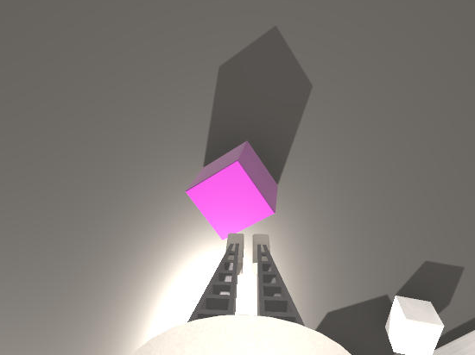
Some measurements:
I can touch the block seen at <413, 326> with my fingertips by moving 13.8 centimeters right, 11.4 centimeters down and 4.3 centimeters forward.
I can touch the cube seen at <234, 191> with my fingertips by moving 1.0 centimeters left, 1.1 centimeters up and 4.0 centimeters forward.
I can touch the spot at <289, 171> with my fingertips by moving 3.4 centimeters right, 1.0 centimeters up and 8.3 centimeters forward.
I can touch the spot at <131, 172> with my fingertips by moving 10.8 centimeters left, 0.1 centimeters up and 9.9 centimeters forward.
